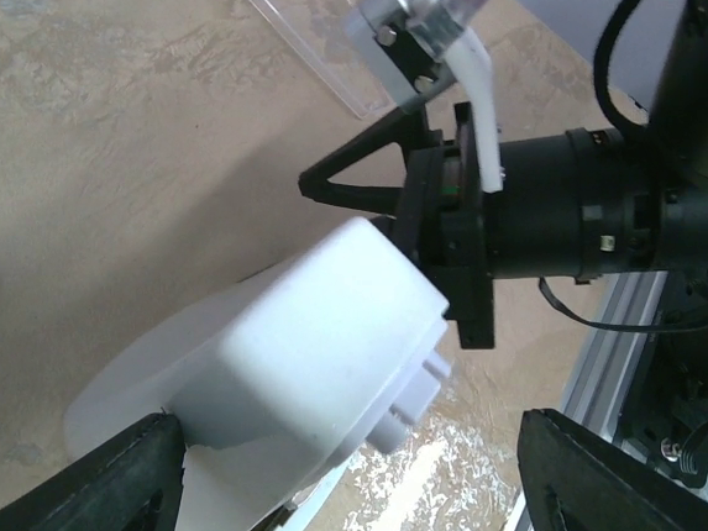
Query: camera to pixel column 576, row 527 distance pls
Reply in plain English.
Result: From where the picture was taken, pixel column 576, row 527 is about 3.0in away.
Query: Estimate how far from the lens pixel column 54, row 240 is. Reply in plain English.
Result: Pixel column 54, row 240 has a depth from the camera of 10.0in.
Query: Which is more close to camera, pixel column 38, row 258 or pixel column 442, row 261? Reply in plain English.
Result: Comparing pixel column 38, row 258 with pixel column 442, row 261, the nearer to the camera is pixel column 442, row 261.
Query: Is the gap between the camera and pixel column 460, row 238 smaller than 4in?
Result: No.
Query: Identify the one closer to the camera: pixel column 513, row 432 or pixel column 94, row 290. Reply in plain English.
Result: Comparing pixel column 513, row 432 and pixel column 94, row 290, the smaller distance from the camera belongs to pixel column 94, row 290.
